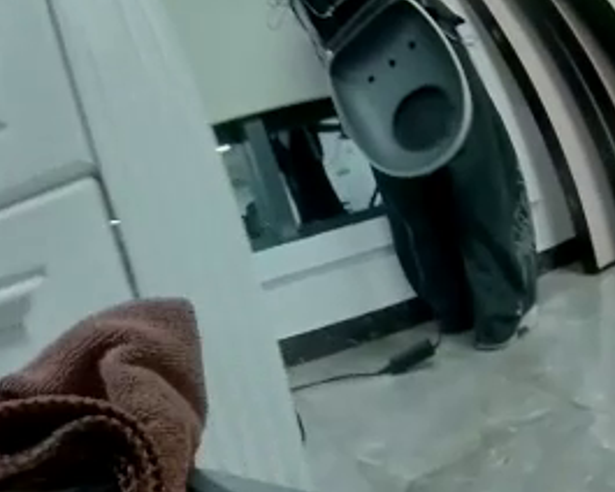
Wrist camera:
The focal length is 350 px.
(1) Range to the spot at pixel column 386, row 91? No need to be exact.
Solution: Around 37 in.
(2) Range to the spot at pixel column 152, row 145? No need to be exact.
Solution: Around 5 in.
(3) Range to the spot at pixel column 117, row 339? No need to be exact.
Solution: Around 3 in.
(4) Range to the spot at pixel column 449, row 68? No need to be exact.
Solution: Around 34 in.
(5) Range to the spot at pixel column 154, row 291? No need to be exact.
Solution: Around 5 in.
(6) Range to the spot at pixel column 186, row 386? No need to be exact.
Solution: Around 4 in.
